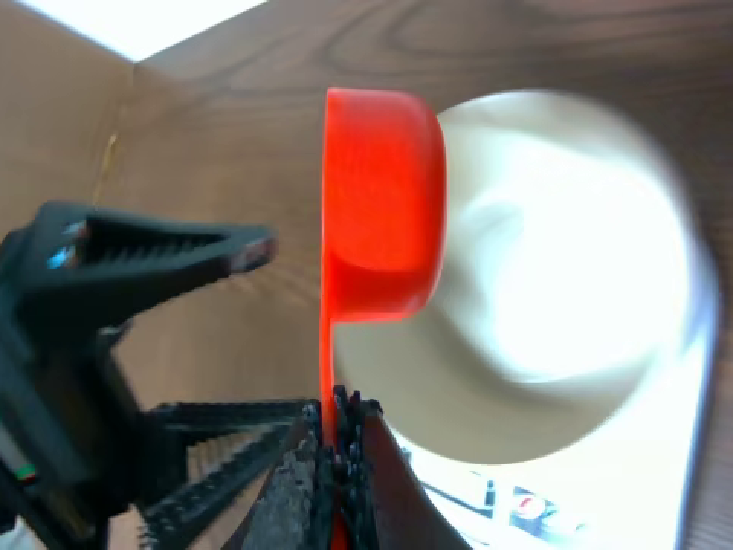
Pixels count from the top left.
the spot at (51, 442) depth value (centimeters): 13.2
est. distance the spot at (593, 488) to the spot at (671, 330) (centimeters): 11.0
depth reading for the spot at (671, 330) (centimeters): 17.8
